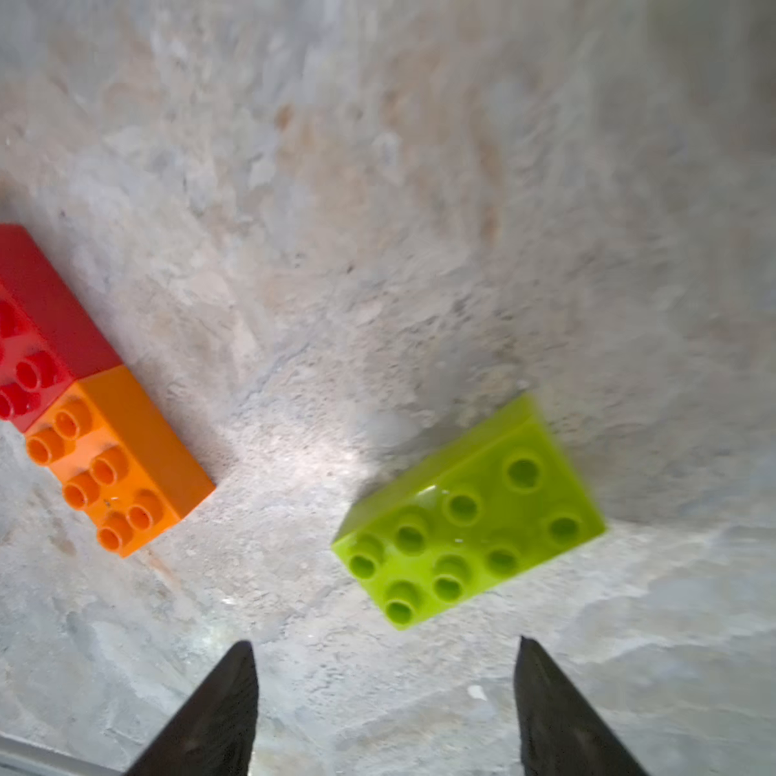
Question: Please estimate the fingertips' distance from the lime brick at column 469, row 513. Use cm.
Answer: About 3.6 cm.

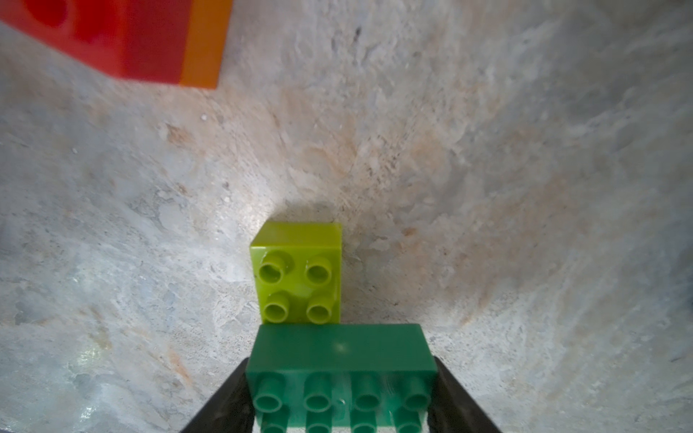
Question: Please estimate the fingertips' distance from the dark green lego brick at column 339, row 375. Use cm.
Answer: About 2.0 cm.

